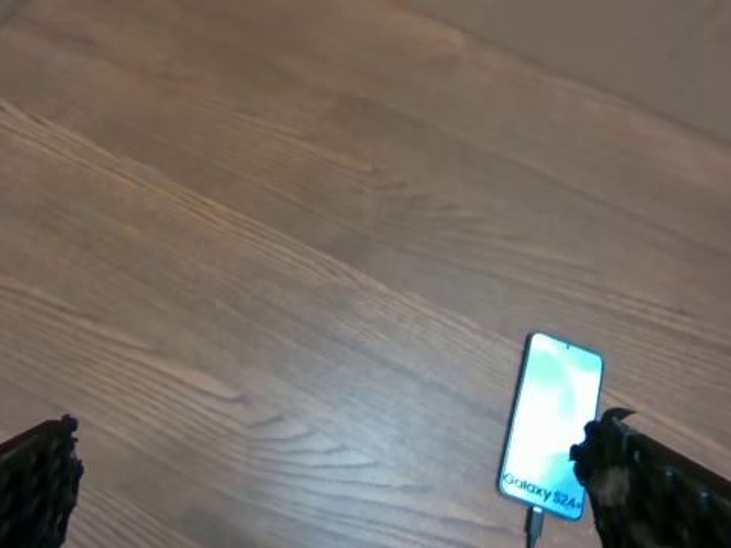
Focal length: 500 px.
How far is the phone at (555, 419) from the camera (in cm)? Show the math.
Actual size ≈ 15.5 cm
Edges: (539, 505), (571, 344)
Size in pixels = √((571 − 539)² + (505 − 344)²) = 164 px
Depth = focal length × actual size / size in pixels = 500 × 15.5 / 164 = 47.3 cm
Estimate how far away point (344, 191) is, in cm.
53.6
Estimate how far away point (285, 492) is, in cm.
42.2
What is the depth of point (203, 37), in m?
0.600
